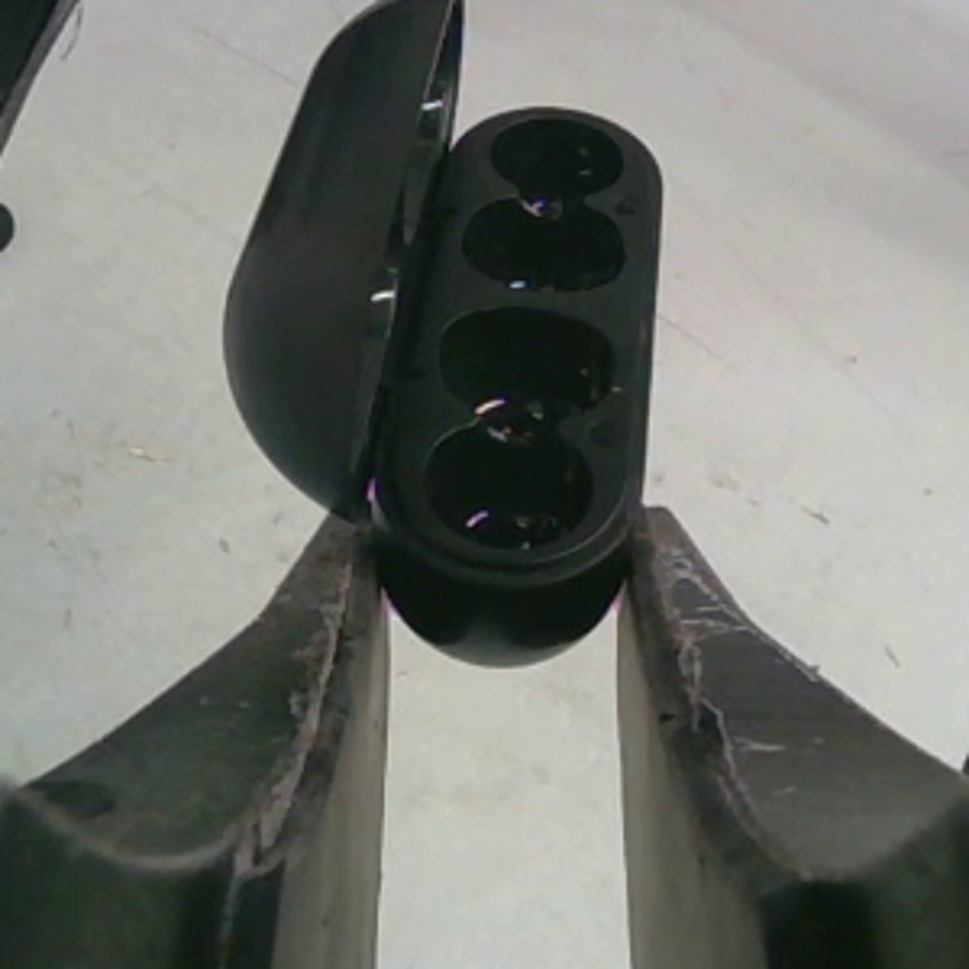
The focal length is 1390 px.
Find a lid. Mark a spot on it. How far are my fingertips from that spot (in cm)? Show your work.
Where the fingertips would meet: at (519, 533), depth ~ 14.9 cm
Lid: at (366, 140), depth ~ 12.5 cm
Ahead = object depth - fingertip depth = 12.5 - 14.9 = -2.4 cm
Right of the fingertips ~ -1.3 cm
Down from the fingertips ~ -3.8 cm
Distance = sqrt(ahead**2 + right**2 + down**2) = sqrt((-2.4)**2 + (-1.3)**2 + (-3.8)**2) = 4.7 cm
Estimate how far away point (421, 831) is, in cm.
26.9
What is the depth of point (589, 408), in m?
0.129
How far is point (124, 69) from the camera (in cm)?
38.4
